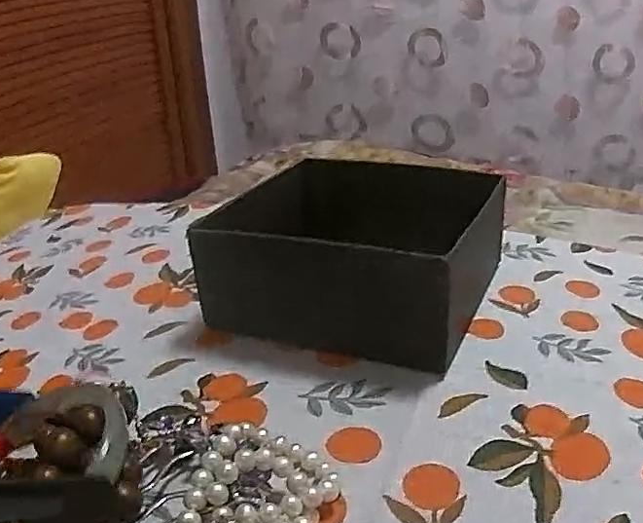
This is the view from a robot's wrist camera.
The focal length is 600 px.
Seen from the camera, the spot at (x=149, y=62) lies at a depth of 132.0cm.
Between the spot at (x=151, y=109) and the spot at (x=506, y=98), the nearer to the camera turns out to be the spot at (x=151, y=109).
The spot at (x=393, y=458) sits 21.3cm from the camera.
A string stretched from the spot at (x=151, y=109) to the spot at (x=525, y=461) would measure 130.9cm.
